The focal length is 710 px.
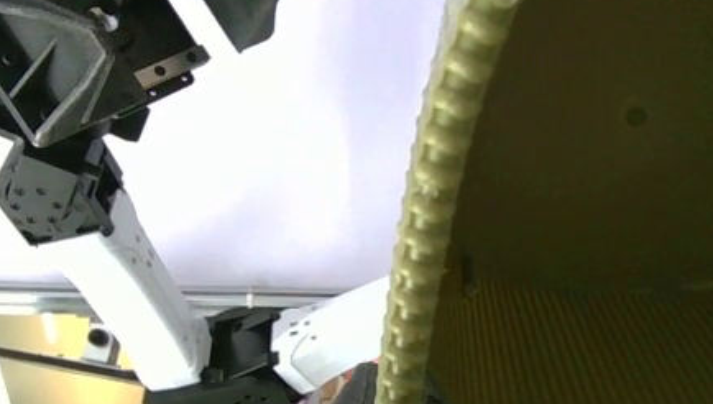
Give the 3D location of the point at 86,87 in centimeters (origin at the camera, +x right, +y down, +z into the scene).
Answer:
(-11.4, -4.7, 31.5)

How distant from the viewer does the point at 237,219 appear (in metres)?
0.91

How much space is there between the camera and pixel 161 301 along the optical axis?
0.56m

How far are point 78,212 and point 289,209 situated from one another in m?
0.43

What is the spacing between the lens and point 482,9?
0.07m

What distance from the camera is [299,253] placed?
0.94m

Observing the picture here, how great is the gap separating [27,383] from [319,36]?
10.065 ft

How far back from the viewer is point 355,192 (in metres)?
0.90

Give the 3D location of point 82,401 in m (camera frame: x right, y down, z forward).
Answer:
(-1.284, 0.940, 3.316)

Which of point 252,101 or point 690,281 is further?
point 252,101

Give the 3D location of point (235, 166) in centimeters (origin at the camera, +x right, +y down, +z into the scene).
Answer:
(-14.5, -4.0, 87.8)

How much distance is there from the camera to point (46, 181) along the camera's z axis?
18.44 inches

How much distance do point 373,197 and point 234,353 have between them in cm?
33.6

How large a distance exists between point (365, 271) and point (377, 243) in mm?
47

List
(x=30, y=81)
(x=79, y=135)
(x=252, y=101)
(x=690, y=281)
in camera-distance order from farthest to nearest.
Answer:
(x=252, y=101)
(x=79, y=135)
(x=30, y=81)
(x=690, y=281)

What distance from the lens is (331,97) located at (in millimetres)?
837

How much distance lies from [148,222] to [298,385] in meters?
0.40

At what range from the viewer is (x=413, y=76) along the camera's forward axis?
0.83 metres

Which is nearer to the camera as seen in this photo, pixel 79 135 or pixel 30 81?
pixel 30 81

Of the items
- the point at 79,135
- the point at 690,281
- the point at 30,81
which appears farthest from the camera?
the point at 79,135

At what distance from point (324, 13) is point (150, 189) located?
304 mm

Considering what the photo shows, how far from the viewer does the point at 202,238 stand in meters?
0.93
